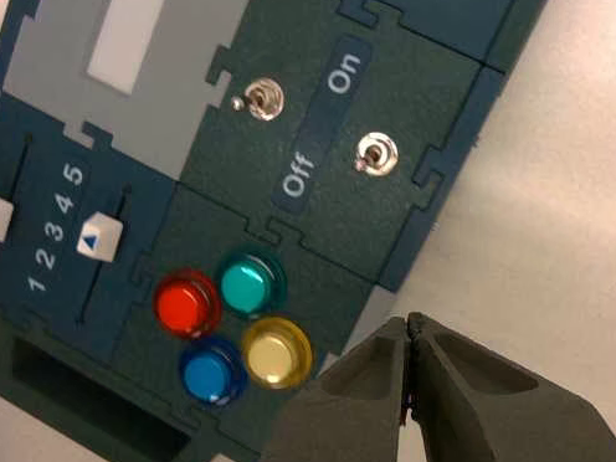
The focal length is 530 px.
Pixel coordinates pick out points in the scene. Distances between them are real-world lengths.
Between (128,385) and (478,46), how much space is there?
22.0 cm

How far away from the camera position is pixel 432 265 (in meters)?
0.303

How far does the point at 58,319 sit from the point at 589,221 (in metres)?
0.279

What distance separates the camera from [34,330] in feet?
0.907

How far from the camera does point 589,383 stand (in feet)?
0.921

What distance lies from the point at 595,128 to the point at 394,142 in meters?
0.135

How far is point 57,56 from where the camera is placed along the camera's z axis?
25.8cm

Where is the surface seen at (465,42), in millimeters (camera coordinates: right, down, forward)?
(61, -73, 200)

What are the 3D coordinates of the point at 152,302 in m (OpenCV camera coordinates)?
(-0.069, 0.033, 0.249)

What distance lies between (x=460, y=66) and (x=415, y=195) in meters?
0.053

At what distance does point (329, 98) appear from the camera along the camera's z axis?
0.219 metres

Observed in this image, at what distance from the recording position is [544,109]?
277 mm

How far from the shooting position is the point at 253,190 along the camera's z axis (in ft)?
0.765

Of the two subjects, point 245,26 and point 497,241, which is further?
point 497,241

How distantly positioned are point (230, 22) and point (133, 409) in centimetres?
19.3

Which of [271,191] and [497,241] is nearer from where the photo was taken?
[271,191]

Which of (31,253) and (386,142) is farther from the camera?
(31,253)

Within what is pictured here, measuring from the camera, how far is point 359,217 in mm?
220

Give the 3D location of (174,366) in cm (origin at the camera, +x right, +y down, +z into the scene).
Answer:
(-6.1, 6.4, 25.4)

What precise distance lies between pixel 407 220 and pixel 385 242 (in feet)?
0.043

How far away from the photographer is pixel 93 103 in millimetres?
254
